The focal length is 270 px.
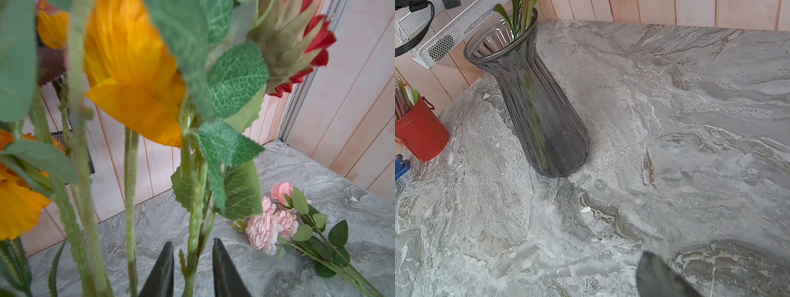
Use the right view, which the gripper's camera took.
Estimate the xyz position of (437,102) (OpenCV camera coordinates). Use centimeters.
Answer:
(-43.2, -11.6, 67.0)

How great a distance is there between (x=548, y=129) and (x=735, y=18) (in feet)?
1.21

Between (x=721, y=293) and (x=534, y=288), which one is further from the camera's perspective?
(x=534, y=288)

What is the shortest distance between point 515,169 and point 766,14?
442 millimetres

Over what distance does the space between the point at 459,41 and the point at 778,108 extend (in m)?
0.56

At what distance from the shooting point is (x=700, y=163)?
15.13 inches

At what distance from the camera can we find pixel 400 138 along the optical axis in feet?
1.56

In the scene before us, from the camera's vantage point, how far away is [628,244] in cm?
34.4

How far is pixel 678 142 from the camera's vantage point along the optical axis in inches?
16.18

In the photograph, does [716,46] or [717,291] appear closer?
[717,291]

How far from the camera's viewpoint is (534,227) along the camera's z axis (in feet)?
1.25

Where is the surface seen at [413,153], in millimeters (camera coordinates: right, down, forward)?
(-385, 15, 511)

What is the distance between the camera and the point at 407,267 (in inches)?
15.13

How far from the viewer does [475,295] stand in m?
0.34

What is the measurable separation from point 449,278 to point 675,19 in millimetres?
573

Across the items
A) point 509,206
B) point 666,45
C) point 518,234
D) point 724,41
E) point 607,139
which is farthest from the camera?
point 666,45

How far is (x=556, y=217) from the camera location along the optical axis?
38.3cm

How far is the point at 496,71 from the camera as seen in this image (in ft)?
0.94

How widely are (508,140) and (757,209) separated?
1.176 feet

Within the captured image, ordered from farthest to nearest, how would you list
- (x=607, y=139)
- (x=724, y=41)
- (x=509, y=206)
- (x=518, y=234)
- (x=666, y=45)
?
(x=666, y=45) → (x=724, y=41) → (x=607, y=139) → (x=509, y=206) → (x=518, y=234)

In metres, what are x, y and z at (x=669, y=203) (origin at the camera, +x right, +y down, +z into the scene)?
(0.080, 0.057, 0.363)

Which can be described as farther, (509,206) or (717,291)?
(509,206)

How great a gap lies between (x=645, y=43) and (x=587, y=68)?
11.6 cm
